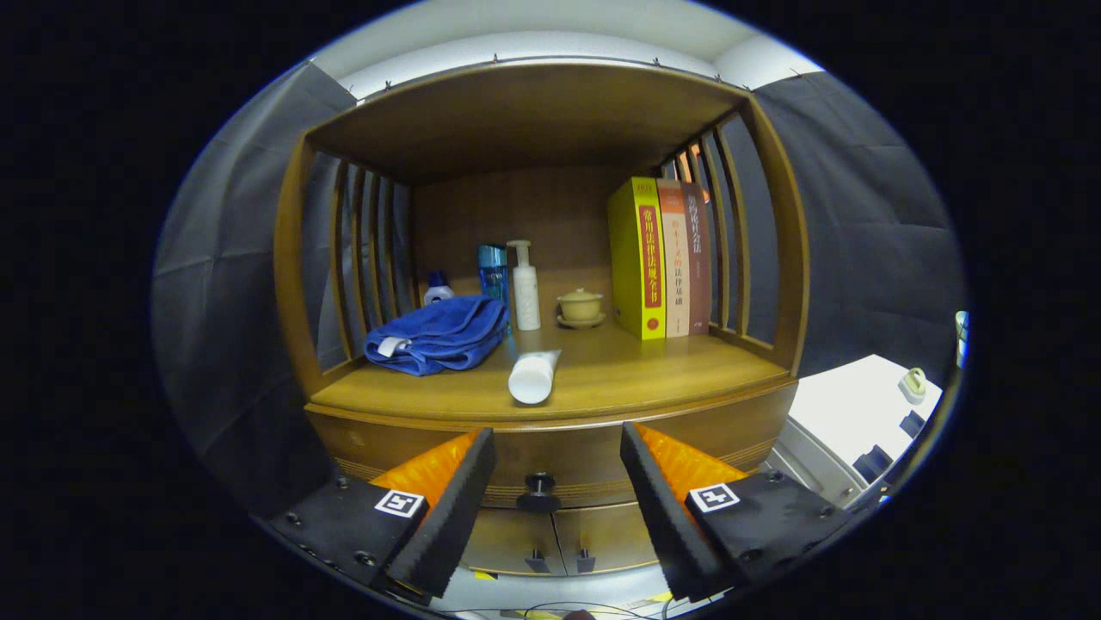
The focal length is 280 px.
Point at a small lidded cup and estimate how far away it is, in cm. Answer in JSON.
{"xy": [581, 306], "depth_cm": 47.2}
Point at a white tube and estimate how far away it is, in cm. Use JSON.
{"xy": [534, 375], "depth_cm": 21.8}
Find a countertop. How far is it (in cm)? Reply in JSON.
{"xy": [654, 379], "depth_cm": 25.0}
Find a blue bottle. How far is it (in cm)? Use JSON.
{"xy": [493, 272], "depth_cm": 48.1}
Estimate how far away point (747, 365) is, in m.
0.243
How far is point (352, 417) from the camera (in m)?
0.193
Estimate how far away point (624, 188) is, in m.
0.383
